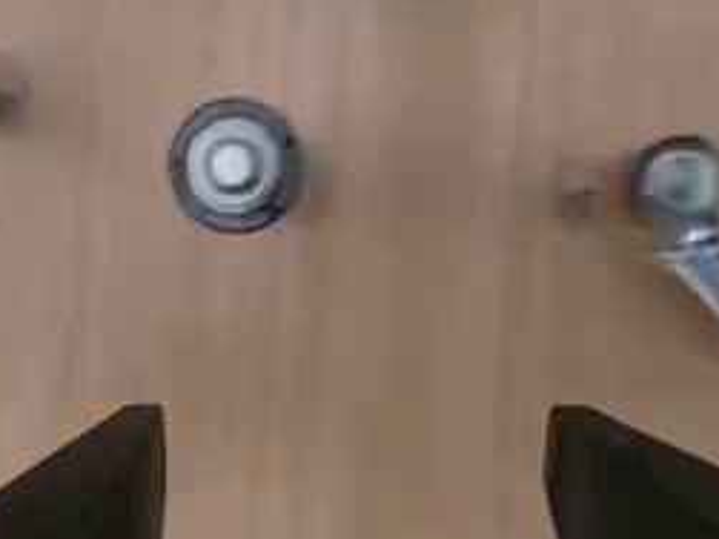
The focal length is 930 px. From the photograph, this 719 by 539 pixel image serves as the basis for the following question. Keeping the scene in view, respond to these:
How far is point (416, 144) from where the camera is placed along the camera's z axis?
145 millimetres

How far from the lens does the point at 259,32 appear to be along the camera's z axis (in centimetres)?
14.4

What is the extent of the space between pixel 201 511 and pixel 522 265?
6.5 cm

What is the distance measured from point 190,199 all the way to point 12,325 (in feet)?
0.214

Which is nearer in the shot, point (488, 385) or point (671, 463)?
point (671, 463)

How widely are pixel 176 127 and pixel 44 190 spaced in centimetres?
2.4

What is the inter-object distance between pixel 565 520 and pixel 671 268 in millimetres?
51

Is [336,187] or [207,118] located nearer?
[207,118]

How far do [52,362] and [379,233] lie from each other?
0.057 metres

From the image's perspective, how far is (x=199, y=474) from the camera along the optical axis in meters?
0.149

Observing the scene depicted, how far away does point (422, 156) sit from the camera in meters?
0.146

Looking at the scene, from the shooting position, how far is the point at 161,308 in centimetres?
14.7

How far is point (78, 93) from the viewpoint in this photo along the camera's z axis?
145 mm

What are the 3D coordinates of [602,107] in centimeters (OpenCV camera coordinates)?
(3.7, -2.5, 14.5)

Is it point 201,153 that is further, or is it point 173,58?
point 173,58

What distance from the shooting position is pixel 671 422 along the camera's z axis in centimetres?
14.9

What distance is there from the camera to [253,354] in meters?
0.148

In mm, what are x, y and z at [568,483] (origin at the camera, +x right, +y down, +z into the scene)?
(23, 23, 103)

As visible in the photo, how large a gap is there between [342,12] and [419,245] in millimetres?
38

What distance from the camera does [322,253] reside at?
14.7cm

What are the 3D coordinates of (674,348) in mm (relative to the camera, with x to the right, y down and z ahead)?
(49, 12, 148)
